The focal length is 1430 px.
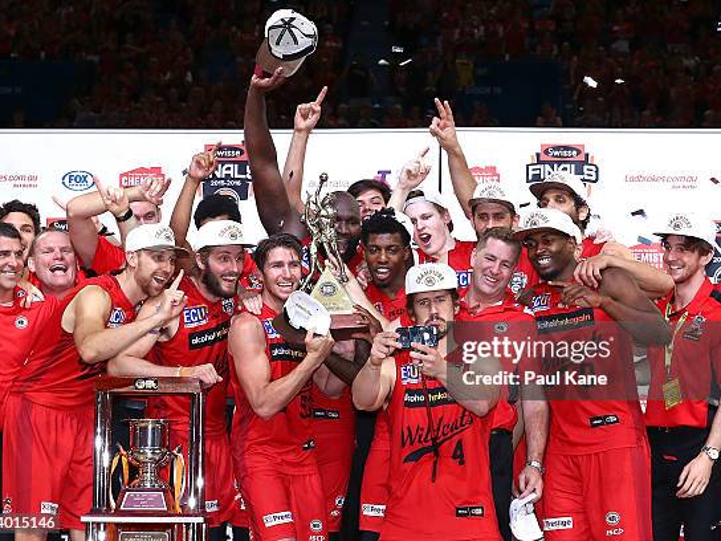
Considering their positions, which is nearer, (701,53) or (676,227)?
(676,227)

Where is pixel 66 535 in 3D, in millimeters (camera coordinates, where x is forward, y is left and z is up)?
(9151, 1872, -1686)

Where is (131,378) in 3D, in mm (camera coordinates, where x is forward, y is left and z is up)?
(7187, 1145, -541)

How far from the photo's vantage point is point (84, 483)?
837 centimetres

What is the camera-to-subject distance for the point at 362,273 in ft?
27.7

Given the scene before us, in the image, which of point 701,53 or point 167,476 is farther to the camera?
point 701,53

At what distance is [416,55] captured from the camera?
15.1 m

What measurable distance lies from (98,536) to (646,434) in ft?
10.2

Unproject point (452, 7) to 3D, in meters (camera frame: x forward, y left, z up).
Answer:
(16.41, -1.06, 3.02)

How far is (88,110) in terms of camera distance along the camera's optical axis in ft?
45.4

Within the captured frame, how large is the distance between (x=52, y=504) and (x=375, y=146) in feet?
11.4

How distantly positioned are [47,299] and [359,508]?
2.22 m

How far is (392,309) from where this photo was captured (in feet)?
26.7

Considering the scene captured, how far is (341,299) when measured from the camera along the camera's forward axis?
7.44 metres

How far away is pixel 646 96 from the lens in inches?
575

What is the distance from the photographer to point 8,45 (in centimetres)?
1532

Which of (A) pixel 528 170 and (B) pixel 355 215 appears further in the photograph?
(A) pixel 528 170

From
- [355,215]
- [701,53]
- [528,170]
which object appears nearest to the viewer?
[355,215]

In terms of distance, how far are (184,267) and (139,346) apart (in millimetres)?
658

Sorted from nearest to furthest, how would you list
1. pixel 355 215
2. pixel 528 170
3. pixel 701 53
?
1. pixel 355 215
2. pixel 528 170
3. pixel 701 53

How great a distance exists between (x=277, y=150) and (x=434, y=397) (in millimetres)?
3349

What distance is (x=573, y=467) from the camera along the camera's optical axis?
7.88 meters

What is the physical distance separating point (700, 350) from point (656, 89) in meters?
6.88
